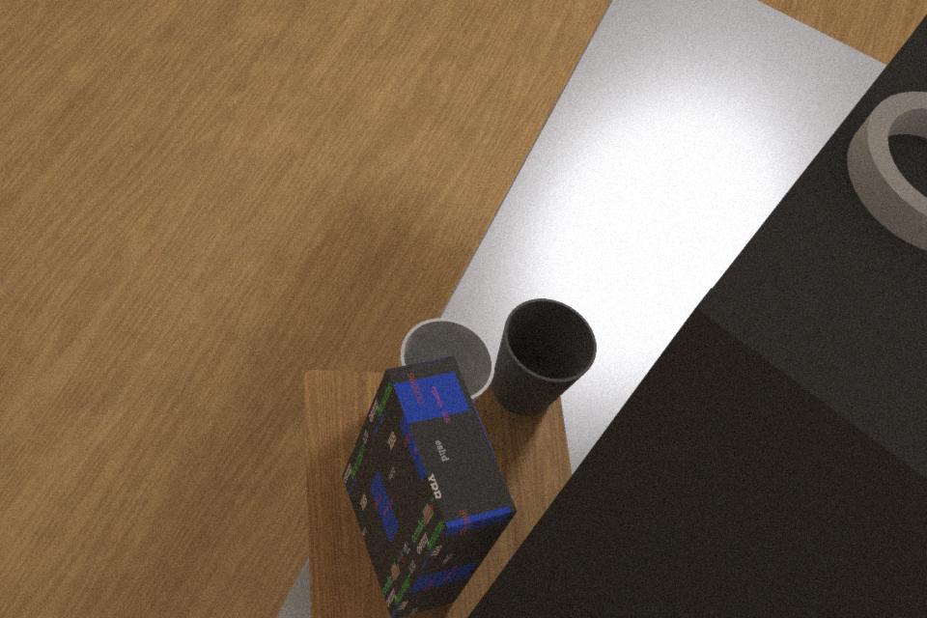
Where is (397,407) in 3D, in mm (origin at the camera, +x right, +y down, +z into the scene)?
(-53, 79, 1074)

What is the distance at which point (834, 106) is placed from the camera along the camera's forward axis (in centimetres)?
169.0

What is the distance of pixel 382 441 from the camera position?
3.679 ft

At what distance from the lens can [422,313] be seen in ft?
7.32

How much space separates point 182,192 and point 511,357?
1135 millimetres

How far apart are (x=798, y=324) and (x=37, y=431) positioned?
1.48 m

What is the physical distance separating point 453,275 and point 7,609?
89.1 cm

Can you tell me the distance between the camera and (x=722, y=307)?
708 millimetres

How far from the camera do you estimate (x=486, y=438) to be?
3.513ft

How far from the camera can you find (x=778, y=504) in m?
0.76

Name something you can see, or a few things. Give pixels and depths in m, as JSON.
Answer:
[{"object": "cup", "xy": [544, 351], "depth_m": 1.346}]

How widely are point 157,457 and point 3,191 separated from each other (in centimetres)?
52.5

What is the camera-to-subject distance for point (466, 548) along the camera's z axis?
1.08 m

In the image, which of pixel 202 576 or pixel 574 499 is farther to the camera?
pixel 202 576

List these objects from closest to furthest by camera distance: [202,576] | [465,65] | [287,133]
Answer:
1. [202,576]
2. [287,133]
3. [465,65]

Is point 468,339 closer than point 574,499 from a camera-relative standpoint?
No

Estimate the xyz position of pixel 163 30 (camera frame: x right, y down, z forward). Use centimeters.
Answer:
(-53.7, -49.9, 241.5)

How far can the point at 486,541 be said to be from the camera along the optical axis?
108.2 centimetres
